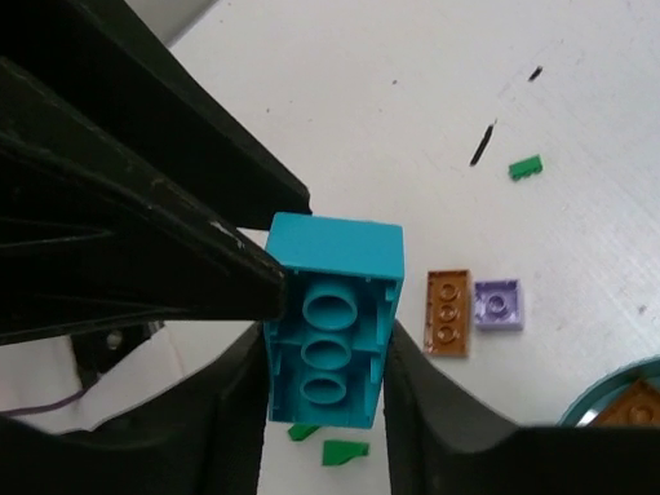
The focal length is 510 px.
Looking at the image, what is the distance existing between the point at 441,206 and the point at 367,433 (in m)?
0.19

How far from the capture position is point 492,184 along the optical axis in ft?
1.32

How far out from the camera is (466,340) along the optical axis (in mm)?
359

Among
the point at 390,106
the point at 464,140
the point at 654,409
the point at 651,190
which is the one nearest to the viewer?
the point at 654,409

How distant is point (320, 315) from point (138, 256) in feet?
0.14

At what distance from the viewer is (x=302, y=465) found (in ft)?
1.29

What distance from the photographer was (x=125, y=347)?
1.706ft

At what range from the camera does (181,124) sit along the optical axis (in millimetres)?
115

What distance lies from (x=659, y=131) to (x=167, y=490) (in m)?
0.41

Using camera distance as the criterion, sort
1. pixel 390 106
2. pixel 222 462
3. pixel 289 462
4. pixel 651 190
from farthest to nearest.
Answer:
pixel 390 106 > pixel 289 462 > pixel 651 190 > pixel 222 462

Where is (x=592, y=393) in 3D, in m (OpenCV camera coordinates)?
(0.132, 0.073, 0.244)

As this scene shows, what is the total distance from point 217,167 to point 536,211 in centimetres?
31.4

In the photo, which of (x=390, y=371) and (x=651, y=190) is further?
(x=651, y=190)

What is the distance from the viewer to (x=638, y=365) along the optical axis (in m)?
0.23

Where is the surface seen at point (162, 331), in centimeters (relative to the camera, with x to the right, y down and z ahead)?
(-16.7, 8.4, 50.7)

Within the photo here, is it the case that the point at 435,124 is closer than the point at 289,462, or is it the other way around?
the point at 289,462

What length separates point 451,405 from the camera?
84mm

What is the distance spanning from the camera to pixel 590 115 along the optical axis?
38.3 centimetres

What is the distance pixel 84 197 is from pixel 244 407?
50mm

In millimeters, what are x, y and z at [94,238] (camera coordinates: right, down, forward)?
(-44, -2, 96)

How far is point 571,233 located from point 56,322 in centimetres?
34.5

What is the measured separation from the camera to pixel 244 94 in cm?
57.2

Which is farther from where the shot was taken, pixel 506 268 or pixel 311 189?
pixel 311 189
